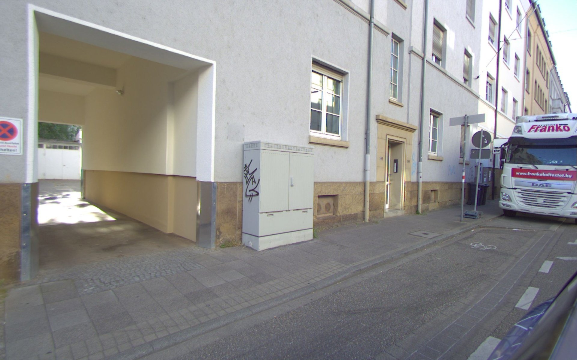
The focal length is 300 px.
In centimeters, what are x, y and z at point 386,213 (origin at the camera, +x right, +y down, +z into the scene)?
(313, 109, 916)

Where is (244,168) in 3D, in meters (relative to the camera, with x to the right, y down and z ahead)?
(-0.74, -0.14, 5.48)

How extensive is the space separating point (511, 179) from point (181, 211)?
11.3 metres

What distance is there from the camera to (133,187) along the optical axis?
7982 mm

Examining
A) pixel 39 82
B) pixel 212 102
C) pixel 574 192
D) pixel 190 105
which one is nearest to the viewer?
pixel 39 82

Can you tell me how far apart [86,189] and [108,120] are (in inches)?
178

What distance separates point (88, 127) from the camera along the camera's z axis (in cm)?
1183

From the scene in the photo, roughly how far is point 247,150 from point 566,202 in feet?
35.1

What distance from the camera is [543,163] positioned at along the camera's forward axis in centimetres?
1006

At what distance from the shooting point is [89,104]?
11722mm

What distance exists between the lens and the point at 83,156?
12496mm

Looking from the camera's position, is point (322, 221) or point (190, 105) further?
point (322, 221)

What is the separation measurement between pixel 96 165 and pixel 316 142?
8672 mm

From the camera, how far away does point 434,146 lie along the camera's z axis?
12596 millimetres

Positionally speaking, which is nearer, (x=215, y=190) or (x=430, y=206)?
(x=215, y=190)

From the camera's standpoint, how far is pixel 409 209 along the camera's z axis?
10296 millimetres

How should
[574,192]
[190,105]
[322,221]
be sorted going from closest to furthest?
[190,105] < [322,221] < [574,192]

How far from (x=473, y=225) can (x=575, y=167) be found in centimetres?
438

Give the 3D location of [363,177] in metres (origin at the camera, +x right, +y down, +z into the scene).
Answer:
(2.20, 0.02, 8.31)

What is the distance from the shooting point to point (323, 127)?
7371mm

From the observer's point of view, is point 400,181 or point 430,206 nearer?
point 400,181

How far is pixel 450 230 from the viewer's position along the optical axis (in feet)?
24.4

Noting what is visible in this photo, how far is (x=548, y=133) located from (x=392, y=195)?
5.62m
